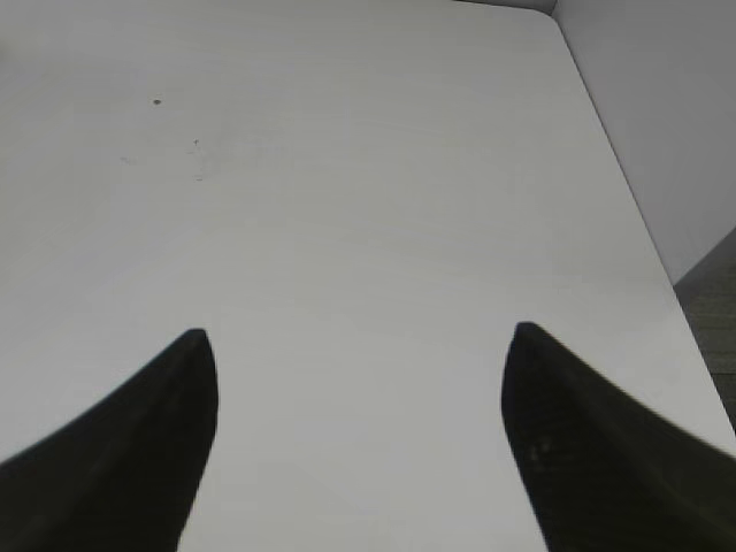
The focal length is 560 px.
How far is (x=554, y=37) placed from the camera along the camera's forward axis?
0.604 meters

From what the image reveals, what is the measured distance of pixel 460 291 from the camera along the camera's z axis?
1.294 feet

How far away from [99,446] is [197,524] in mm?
243

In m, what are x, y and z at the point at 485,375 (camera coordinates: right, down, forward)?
(0.073, 0.077, 0.359)

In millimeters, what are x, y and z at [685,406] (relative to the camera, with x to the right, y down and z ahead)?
(203, 97, 365)

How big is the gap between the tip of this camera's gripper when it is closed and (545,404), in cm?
3.8

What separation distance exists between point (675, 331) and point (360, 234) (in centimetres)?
23.2

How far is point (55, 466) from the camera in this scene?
0.233 ft

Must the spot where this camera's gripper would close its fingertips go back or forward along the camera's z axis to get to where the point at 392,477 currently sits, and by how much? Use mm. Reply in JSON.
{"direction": "forward", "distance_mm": 192}

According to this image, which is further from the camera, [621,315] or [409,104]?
[409,104]

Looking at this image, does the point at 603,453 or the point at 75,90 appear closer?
the point at 603,453

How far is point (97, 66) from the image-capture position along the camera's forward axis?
47.8 centimetres

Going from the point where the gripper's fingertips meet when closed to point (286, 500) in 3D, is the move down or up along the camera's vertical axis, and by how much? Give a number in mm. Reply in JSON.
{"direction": "down", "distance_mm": 104}

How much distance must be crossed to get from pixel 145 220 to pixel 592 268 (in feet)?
1.066

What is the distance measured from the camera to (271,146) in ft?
1.482

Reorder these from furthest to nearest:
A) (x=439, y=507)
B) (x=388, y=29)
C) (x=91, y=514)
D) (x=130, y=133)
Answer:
(x=388, y=29), (x=130, y=133), (x=439, y=507), (x=91, y=514)

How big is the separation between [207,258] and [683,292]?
1.148 feet

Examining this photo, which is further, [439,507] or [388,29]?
[388,29]

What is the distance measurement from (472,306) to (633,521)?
1.044 ft

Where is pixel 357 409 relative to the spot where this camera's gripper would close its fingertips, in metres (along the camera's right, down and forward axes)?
(-0.007, 0.066, 0.212)

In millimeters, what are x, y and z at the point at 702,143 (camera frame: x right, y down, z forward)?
(236, -80, 405)

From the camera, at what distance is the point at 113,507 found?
0.073m

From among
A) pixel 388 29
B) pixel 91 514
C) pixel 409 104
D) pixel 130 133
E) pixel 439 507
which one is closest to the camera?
pixel 91 514

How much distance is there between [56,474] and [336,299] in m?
0.307

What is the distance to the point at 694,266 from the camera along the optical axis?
1.341 feet

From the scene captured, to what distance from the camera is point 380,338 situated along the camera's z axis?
363mm

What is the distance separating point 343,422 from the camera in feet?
1.076
